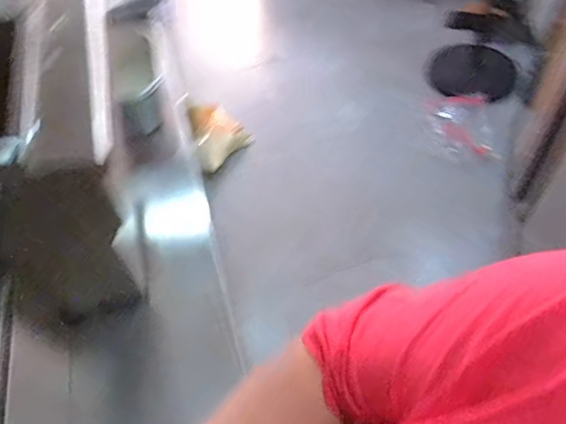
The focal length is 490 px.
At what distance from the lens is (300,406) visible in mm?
367

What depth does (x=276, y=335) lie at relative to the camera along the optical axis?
1344mm

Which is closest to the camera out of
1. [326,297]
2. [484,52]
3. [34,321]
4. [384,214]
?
[34,321]

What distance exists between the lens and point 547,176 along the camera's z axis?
144.1 centimetres

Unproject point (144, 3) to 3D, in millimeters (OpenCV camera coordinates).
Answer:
(-318, -479, 1127)

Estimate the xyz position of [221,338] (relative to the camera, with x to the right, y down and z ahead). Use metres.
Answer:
(-0.095, 0.196, 0.756)

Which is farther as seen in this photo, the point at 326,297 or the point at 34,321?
the point at 326,297

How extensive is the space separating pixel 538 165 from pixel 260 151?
3.297 feet

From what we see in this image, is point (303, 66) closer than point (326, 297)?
No

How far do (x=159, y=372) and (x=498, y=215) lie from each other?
4.290 feet

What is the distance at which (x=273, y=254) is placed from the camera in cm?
147.8

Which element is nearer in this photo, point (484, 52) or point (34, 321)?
point (34, 321)

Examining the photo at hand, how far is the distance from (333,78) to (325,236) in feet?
2.515

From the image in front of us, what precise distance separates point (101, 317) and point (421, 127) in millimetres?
1387

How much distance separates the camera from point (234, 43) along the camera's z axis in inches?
86.00

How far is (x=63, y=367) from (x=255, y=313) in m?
0.704

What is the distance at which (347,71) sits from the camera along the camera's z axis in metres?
2.024

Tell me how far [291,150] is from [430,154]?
57.0 cm

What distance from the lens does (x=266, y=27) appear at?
6.971 feet

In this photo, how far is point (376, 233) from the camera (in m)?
1.650

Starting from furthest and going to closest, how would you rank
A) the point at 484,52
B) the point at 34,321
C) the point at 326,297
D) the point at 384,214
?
the point at 484,52, the point at 384,214, the point at 326,297, the point at 34,321

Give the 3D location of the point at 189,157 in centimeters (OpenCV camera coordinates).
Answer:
(-16.8, -9.8, 88.2)

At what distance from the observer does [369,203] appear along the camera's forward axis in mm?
1703
